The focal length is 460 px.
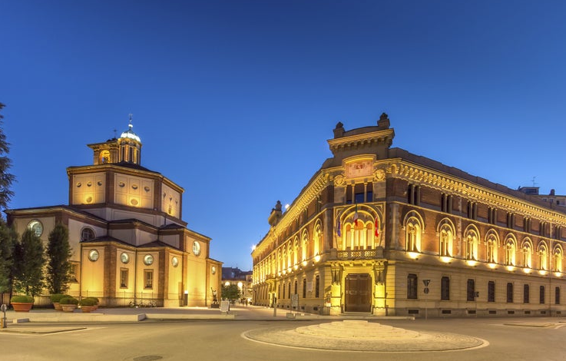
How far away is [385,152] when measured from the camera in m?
42.8

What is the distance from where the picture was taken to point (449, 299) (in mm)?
44768

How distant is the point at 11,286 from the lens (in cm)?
4225

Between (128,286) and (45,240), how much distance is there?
35.8 feet

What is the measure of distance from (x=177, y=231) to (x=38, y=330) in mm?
41031

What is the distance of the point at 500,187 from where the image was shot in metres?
53.8

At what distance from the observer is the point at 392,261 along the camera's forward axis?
133 feet

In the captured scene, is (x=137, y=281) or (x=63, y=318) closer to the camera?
(x=63, y=318)

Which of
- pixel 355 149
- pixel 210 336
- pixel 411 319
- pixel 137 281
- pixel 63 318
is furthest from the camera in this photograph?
pixel 137 281

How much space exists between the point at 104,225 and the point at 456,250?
42.7 meters

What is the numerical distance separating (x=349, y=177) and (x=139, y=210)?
33068 millimetres

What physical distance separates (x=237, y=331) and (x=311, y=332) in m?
5.08

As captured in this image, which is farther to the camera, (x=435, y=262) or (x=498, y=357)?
(x=435, y=262)

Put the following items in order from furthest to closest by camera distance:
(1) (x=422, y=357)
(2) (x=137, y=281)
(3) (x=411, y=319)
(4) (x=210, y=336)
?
(2) (x=137, y=281) > (3) (x=411, y=319) > (4) (x=210, y=336) > (1) (x=422, y=357)

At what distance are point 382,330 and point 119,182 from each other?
5086 cm

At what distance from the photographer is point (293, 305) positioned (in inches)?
1555

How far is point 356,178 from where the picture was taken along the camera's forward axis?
143 ft

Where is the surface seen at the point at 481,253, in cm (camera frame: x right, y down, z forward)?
(2146, 792, 4932)

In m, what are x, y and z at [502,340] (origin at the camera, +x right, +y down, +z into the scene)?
(10.07, 7.34, 20.93)

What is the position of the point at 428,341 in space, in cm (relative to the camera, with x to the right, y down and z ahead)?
(604, 666, 1891)

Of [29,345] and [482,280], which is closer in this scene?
[29,345]

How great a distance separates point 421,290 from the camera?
4246cm

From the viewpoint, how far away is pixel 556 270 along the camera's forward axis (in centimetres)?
6094
